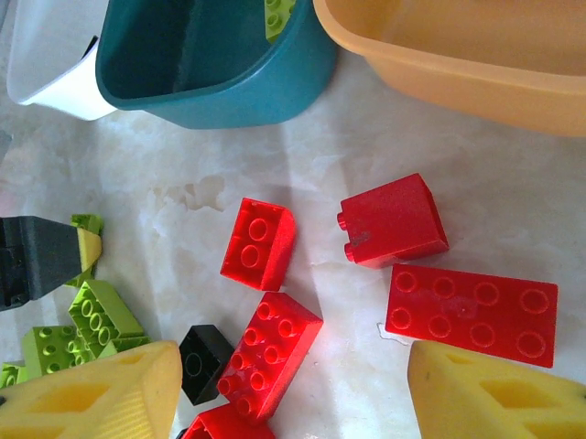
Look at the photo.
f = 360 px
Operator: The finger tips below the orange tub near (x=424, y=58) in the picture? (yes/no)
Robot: Yes.
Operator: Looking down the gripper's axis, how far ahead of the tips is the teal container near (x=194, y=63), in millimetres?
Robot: 249 millimetres.
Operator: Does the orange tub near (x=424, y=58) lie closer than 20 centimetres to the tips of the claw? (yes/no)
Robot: Yes.
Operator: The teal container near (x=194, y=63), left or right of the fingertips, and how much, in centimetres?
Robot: 7.9 centimetres to the left.
